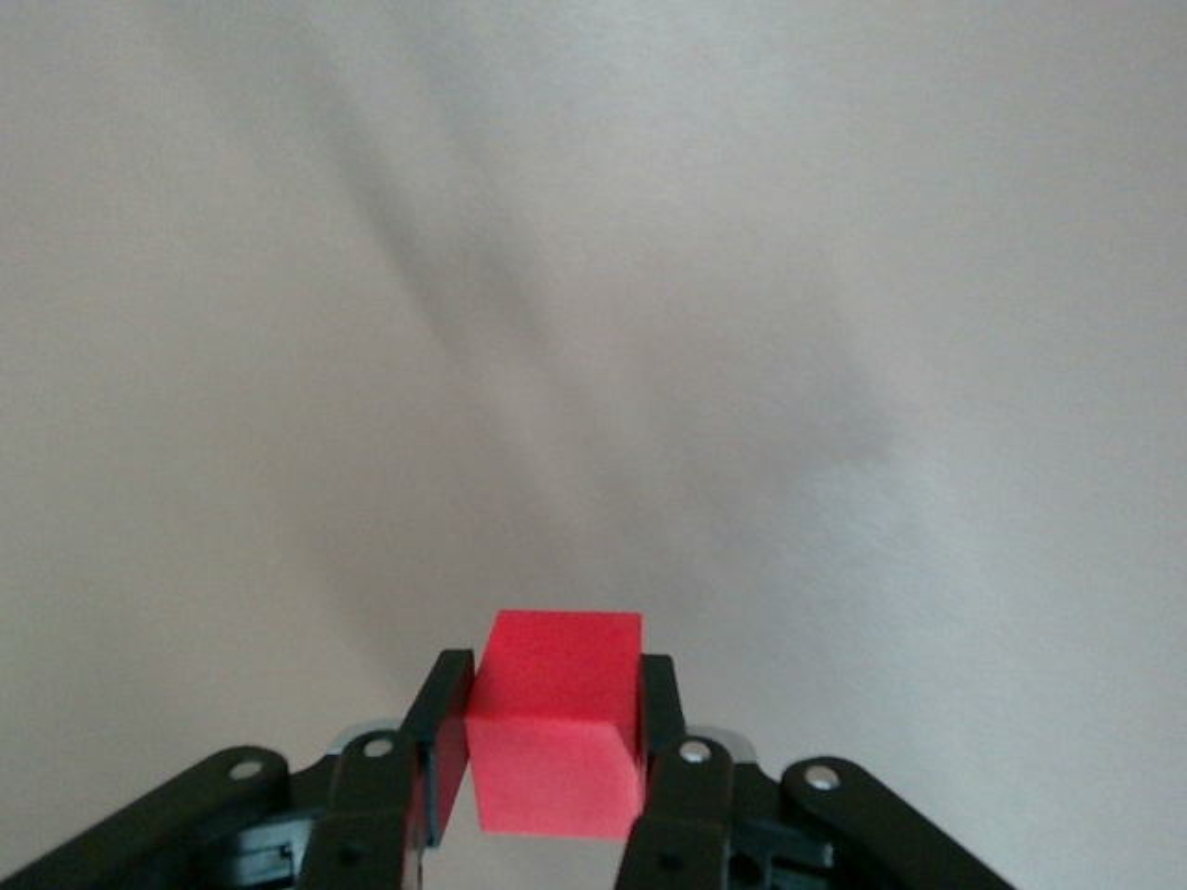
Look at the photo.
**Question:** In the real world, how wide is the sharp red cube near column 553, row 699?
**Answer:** 1.3 in

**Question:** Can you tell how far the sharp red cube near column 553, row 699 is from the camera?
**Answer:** 5.4 in

